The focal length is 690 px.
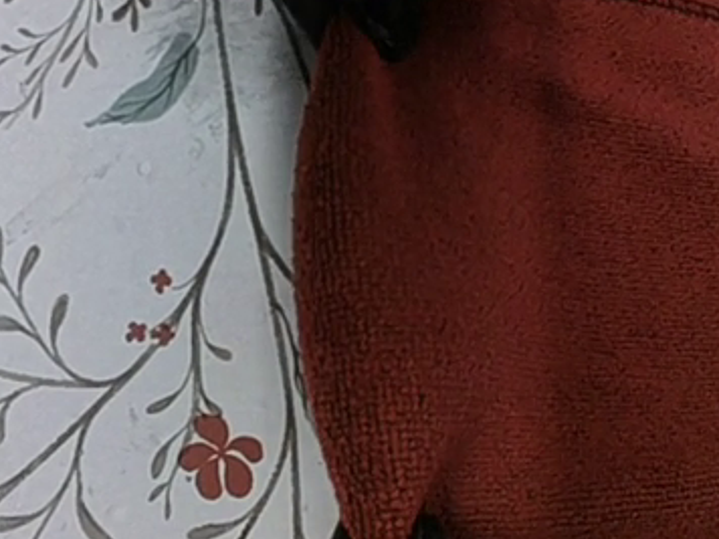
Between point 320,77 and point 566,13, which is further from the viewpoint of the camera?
point 566,13

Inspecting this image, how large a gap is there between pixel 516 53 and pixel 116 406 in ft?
0.341

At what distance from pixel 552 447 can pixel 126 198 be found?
0.090 metres

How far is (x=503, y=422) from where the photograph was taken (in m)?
0.115

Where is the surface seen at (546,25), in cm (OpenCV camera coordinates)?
(4.0, -5.1, 13.5)

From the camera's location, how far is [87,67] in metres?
0.126

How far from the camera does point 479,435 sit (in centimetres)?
11.2

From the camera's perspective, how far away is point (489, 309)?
0.388 feet

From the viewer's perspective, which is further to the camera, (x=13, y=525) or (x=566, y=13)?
(x=566, y=13)

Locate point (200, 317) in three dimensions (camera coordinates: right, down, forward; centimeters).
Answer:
(-2.9, 0.9, 12.4)

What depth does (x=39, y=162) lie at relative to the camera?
0.401 feet

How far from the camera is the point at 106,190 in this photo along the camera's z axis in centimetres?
12.4

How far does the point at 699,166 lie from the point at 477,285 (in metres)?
0.061

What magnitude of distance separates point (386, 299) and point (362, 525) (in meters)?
0.036

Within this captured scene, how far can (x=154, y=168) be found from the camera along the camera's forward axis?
126mm

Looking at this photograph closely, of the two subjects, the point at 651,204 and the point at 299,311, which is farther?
the point at 651,204

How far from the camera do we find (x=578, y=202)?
0.425 feet

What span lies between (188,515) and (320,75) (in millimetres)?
82

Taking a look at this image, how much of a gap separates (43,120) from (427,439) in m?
0.093

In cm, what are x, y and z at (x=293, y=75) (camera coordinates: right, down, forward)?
(-1.3, -3.8, 13.3)

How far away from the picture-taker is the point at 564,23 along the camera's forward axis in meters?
0.136
